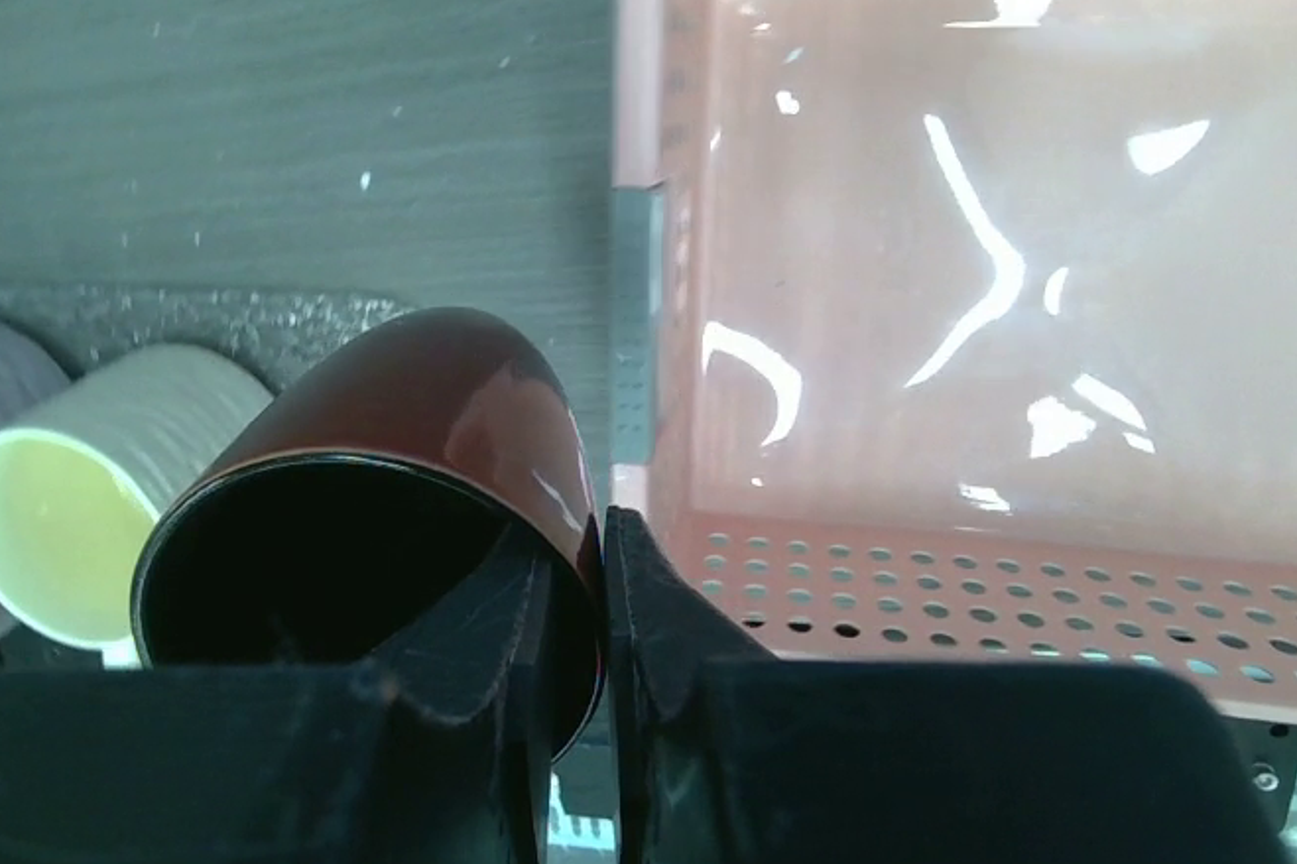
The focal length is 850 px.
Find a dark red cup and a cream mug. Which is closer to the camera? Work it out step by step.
Dark red cup: at (410, 451), depth: about 10.4 cm
Cream mug: at (73, 479), depth: about 33.0 cm
Comparison: 10.4 < 33.0
Closer to the camera: dark red cup
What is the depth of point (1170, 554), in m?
0.311
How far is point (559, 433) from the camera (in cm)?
13.5
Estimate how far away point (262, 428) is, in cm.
11.5
